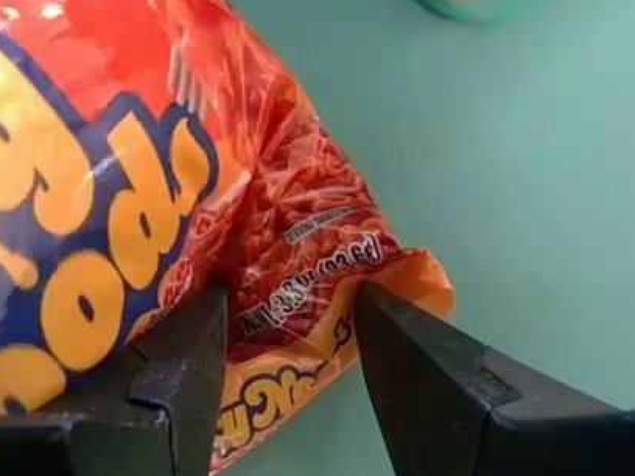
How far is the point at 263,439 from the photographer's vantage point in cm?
10.9

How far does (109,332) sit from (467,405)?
0.048 m

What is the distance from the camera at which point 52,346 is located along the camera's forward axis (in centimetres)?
5.8

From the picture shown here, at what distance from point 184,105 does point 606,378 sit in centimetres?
11.1

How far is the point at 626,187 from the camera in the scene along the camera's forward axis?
0.423 ft

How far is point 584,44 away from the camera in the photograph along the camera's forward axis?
0.130m

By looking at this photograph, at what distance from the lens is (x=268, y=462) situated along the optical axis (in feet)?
0.357

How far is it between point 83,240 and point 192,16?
0.129ft

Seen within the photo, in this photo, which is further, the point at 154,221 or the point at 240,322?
the point at 240,322

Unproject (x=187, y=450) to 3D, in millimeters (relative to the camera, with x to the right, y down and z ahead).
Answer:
(-17, 28, 67)

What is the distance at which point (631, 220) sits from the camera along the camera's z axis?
0.128 m

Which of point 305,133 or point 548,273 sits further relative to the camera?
point 548,273

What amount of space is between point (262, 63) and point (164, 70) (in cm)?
2.5

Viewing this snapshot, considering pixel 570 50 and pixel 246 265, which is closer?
pixel 246 265

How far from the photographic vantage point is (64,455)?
0.032m

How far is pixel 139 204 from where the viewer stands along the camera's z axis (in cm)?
6.6

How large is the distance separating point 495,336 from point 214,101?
8.2cm

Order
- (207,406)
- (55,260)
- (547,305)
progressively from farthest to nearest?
(547,305)
(207,406)
(55,260)

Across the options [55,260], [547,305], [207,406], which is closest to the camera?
[55,260]

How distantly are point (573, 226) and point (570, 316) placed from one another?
0.068 feet

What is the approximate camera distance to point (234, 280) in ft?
0.325

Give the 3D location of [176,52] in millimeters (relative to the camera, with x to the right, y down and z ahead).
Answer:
(-21, -27, 72)

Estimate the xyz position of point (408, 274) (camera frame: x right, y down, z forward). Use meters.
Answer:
(0.017, 0.007, 0.099)
